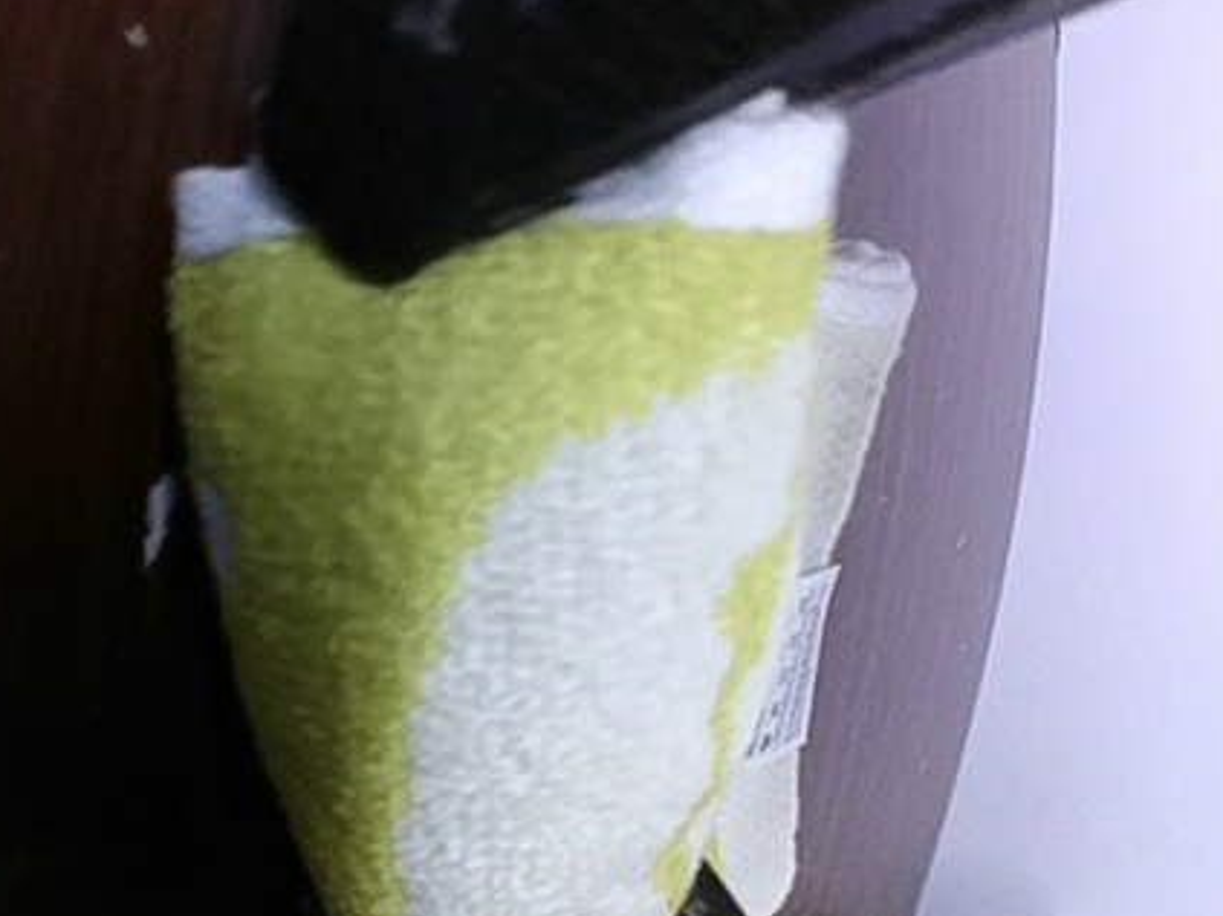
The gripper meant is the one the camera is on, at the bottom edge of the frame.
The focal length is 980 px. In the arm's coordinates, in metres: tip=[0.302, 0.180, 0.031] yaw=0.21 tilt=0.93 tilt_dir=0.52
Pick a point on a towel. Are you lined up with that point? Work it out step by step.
Towel: at (501, 486)
Where the gripper would land if lowered vertically: (352, 803)
Offset right in the picture ≈ -0.017 m, after correcting for the viewing angle (in raw pixels, the point is right of the landing spot)
Offset up in the picture ≈ 0.050 m
Picture right, in the arm's axes = (cos(yaw), sin(yaw)) = (cos(0.21), sin(0.21)) = (0.978, 0.208)
Picture up, in the arm's axes = (-sin(yaw), cos(yaw)) = (-0.208, 0.978)
Move = offset right × picture right + offset up × picture up = -0.017 × (0.978, 0.208) + 0.050 × (-0.208, 0.978) = (-0.027, 0.045) m
New position = tip + move = (0.302, 0.180) + (-0.027, 0.045) = (0.275, 0.225) m
Distance to move = √((-0.027)² + 0.045²) = 0.052 m
Lined up (within 0.02 m)? 0.052 ≥ 0.02, so no
